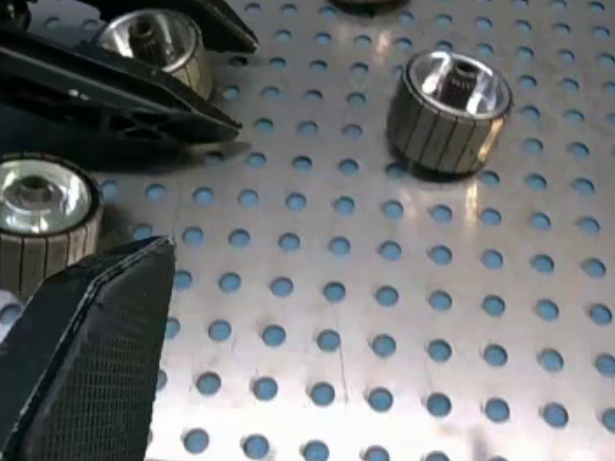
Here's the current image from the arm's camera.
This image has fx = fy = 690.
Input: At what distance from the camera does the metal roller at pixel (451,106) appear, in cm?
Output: 21.5 cm
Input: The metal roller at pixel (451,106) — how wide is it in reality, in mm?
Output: 35 mm
